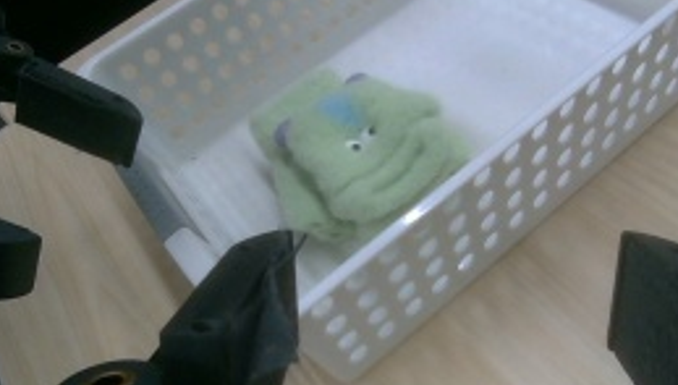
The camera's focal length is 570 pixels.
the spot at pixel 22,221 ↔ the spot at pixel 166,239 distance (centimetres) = 21.8
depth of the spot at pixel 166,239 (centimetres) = 21.8
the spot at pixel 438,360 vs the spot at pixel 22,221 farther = spot at pixel 22,221
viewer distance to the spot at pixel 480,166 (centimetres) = 19.0
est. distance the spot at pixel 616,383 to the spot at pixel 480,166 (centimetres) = 10.5
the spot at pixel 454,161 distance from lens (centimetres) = 26.4
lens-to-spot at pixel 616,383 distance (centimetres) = 20.8
